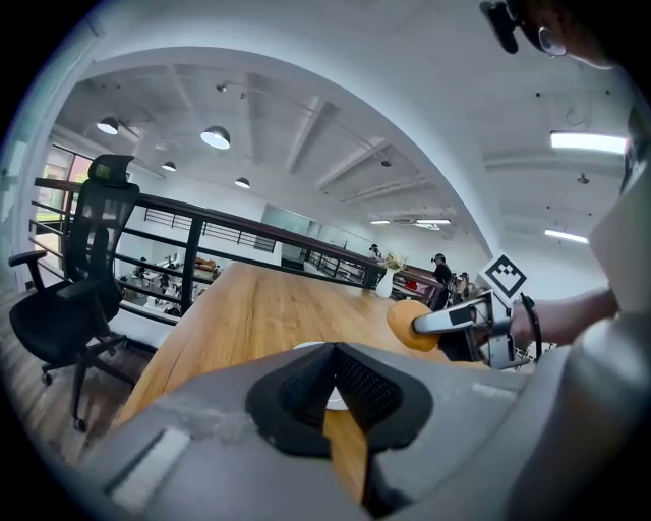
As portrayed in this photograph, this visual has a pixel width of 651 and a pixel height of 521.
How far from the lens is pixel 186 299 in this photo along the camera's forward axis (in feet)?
2.386

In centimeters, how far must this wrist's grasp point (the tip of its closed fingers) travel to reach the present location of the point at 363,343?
31.7

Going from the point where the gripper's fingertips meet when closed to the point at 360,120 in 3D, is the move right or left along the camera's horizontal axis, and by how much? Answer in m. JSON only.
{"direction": "right", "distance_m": 0.291}

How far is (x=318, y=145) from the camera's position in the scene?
11.857 ft

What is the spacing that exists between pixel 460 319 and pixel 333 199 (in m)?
6.671

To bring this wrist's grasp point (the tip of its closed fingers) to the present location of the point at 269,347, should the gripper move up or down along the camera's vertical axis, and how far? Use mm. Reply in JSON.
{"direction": "down", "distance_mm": 106}

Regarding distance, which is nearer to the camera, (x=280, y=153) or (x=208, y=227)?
(x=280, y=153)

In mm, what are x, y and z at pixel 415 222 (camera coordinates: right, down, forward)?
(3002, -1349, 4703)

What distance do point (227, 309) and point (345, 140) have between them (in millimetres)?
4241

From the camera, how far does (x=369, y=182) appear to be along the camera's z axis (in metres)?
4.515

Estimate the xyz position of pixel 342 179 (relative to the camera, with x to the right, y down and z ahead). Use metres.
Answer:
(0.528, -2.824, 4.868)

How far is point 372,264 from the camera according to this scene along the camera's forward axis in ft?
3.801

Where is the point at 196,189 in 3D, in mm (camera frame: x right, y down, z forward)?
(-5024, -2802, 4571)

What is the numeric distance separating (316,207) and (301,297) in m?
6.111

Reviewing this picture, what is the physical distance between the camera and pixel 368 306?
2.294ft

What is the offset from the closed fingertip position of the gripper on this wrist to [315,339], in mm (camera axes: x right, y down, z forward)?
(-33, 125, 221)

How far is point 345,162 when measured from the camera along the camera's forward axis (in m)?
3.969

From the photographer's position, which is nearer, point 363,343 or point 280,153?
point 363,343

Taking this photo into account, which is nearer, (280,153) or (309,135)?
(309,135)

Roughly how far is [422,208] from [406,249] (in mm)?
1667

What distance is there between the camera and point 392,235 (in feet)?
19.476

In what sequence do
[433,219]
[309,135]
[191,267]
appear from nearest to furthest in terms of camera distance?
1. [191,267]
2. [309,135]
3. [433,219]

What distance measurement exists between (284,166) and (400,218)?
480.7 centimetres

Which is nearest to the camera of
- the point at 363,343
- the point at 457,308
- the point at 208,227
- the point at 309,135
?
the point at 457,308

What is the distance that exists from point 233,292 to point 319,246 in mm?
663

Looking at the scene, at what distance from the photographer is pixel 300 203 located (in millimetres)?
5991

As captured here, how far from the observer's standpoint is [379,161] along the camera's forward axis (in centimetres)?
331.1
